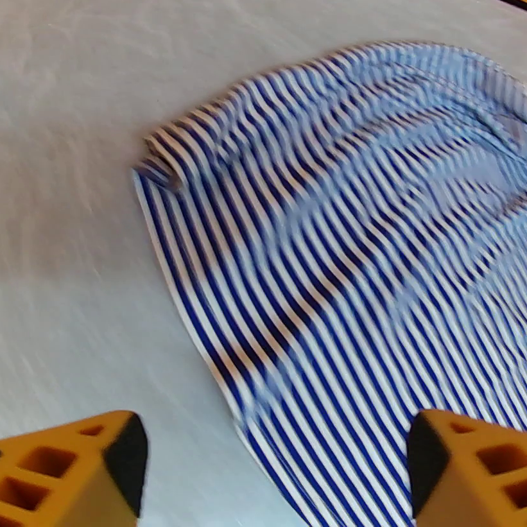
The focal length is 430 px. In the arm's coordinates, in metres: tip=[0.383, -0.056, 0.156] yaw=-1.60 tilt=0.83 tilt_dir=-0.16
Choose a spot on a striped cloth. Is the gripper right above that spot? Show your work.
Striped cloth: pixel (380, 240)
Spot straight below the gripper: (207, 381)
Error right in the picture ≈ 0.111 m
Error up in the picture ≈ 0.085 m
Picture right, in the arm's axes = (cos(yaw), sin(yaw)) = (cos(-1.60), sin(-1.60)) = (-0.029, -1.000)
Picture up, in the arm's axes = (-sin(yaw), cos(yaw)) = (1.000, -0.029)
Move = error right × picture right + error up × picture up = 0.111 × (-0.029, -1.000) + 0.085 × (1.000, -0.029) = (0.082, -0.113) m
Target = tip + move = (0.383, -0.056) + (0.082, -0.113) = (0.465, -0.169) m
Distance to move = √(0.082² + (-0.113)²) = 0.140 m
Lined up (within 0.02 m)? 0.140 ≥ 0.02, so no
